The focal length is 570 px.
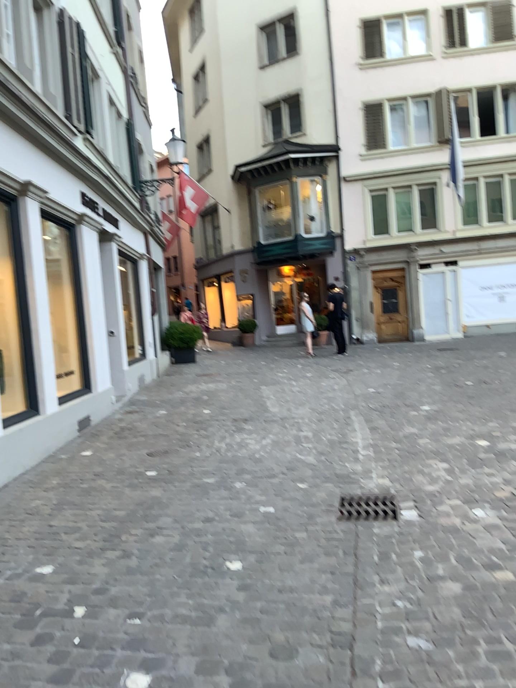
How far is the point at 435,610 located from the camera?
2.38m

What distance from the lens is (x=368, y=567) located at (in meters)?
2.84

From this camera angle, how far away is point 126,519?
3701 millimetres

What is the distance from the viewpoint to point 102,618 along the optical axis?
247cm

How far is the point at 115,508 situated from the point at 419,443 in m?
2.61

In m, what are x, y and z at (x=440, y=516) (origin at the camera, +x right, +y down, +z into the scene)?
(1.10, 1.07, 3.43)

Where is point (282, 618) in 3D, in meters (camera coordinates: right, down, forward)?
(0.11, 1.18, 2.41)

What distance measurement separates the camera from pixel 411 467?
442 cm

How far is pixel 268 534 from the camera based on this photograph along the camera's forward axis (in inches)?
132

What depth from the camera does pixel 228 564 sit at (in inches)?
116

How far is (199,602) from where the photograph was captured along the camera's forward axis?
2572 millimetres

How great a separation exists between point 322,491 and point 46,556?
73.7 inches

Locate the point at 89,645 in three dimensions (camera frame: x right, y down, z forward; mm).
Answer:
(-669, 1227, 2279)

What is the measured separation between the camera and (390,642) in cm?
218
